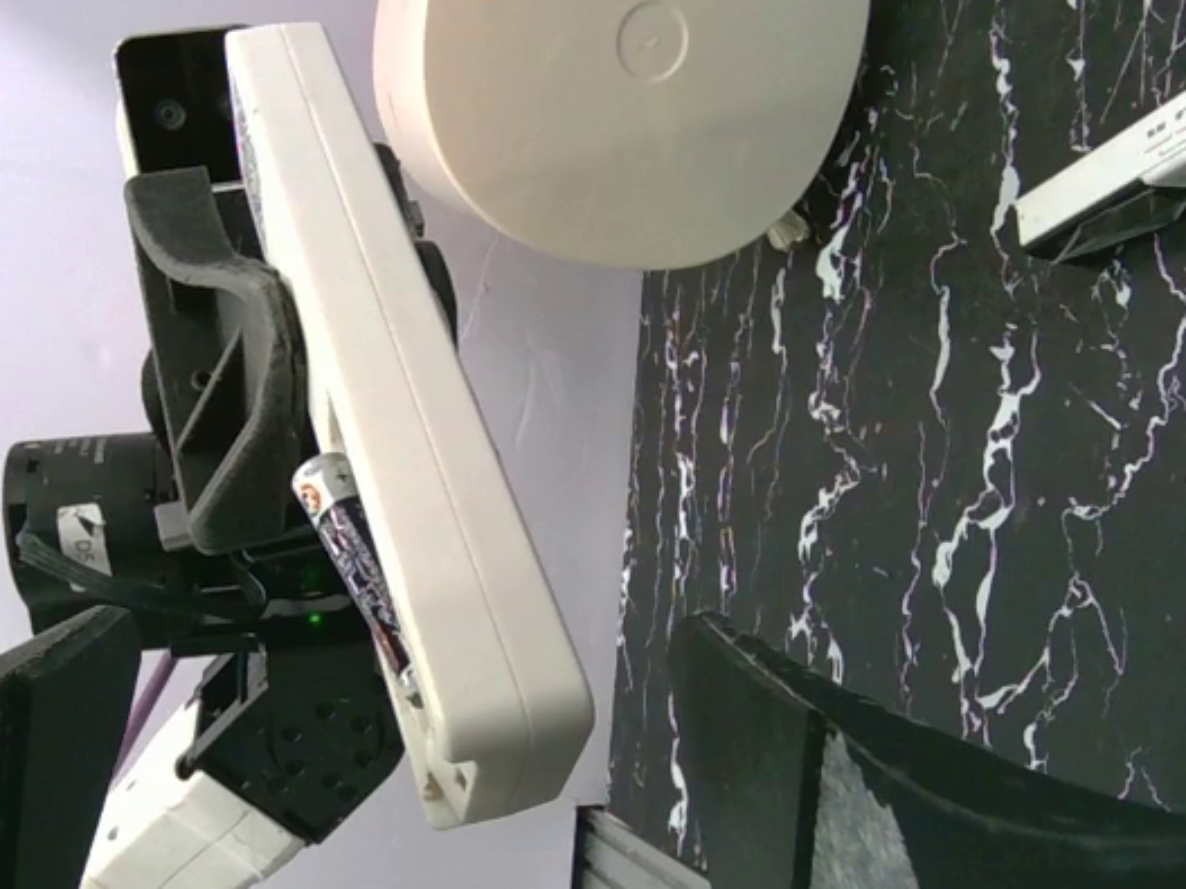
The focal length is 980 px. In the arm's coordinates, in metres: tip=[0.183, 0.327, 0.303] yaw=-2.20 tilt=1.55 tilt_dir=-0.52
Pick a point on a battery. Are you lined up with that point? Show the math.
Battery: at (325, 476)
Where the gripper would land if it went straight down: right of the picture
Offset right in the picture: about 0.012 m, ignoring height (the point only appears left of the landing spot because of the viewpoint)
Offset up in the picture: about 0.019 m
Picture right, in the arm's axes = (cos(yaw), sin(yaw)) = (cos(-2.20), sin(-2.20)) = (-0.589, -0.808)
Picture up, in the arm's axes = (-sin(yaw), cos(yaw)) = (0.808, -0.589)
Move = offset right * picture right + offset up * picture up = 0.012 * (-0.589, -0.808) + 0.019 * (0.808, -0.589) = (0.008, -0.021) m
New position = tip + move = (0.183, 0.327) + (0.008, -0.021) = (0.191, 0.306) m
Distance to move = sqrt(0.008^2 + (-0.021)^2) = 0.022 m
Lined up (within 0.02 m)? 0.022 >= 0.02, so no
